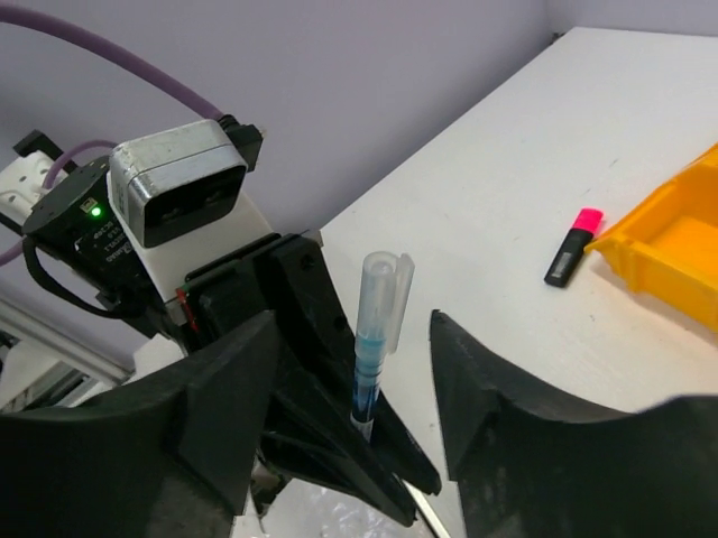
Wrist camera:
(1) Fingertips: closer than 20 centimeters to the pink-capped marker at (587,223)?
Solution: nope
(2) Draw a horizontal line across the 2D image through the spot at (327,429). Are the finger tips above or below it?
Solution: above
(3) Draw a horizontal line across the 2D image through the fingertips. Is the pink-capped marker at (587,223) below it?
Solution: nope
